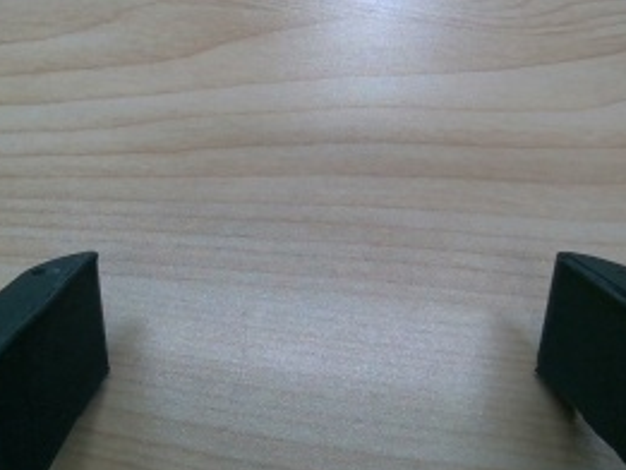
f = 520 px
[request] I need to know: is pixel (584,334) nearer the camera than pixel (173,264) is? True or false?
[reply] True
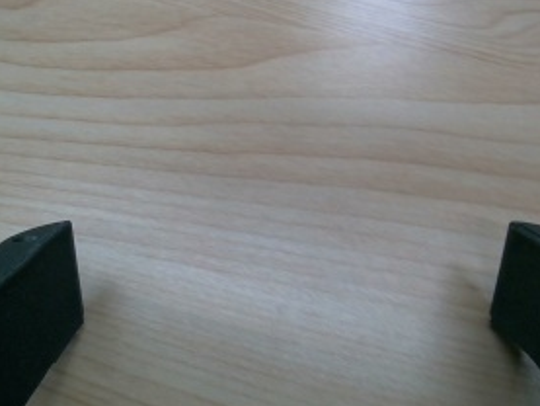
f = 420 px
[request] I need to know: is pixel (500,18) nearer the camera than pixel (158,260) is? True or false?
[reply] False
